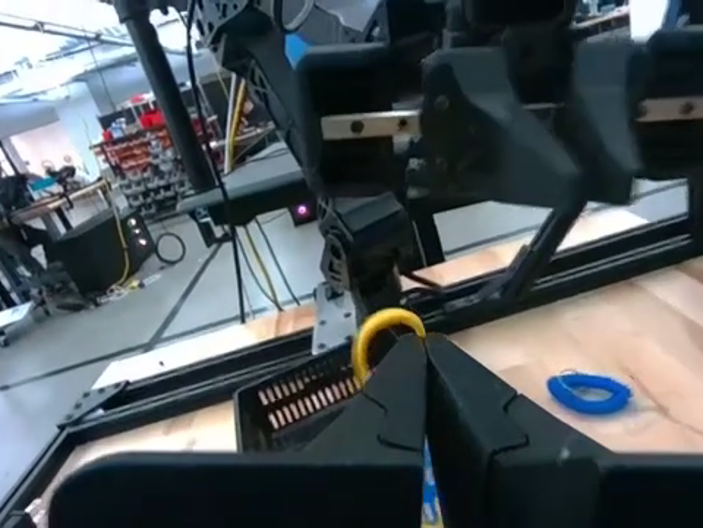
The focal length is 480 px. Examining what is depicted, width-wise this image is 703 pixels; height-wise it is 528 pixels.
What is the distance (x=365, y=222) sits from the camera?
448 millimetres

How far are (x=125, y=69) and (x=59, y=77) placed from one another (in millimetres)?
581

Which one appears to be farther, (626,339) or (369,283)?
(369,283)

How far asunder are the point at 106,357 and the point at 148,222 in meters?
2.67

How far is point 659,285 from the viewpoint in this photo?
45.7 cm

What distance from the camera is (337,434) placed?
6.2 cm

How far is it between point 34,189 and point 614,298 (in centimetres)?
549.6

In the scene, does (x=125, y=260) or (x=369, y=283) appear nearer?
(x=369, y=283)

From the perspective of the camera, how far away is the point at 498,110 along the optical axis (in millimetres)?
162

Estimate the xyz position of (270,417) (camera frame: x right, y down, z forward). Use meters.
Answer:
(-0.073, 0.139, 0.433)

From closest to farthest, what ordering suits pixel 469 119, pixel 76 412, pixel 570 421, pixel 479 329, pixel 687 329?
1. pixel 469 119
2. pixel 570 421
3. pixel 687 329
4. pixel 479 329
5. pixel 76 412

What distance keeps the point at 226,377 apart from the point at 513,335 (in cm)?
31.0

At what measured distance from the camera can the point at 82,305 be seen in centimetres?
445.7

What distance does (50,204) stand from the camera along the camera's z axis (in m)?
4.71

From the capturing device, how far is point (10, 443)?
8.109 ft

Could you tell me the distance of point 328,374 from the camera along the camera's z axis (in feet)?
1.45

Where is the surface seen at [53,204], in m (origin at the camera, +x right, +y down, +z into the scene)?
(-2.870, -0.572, 4.738)
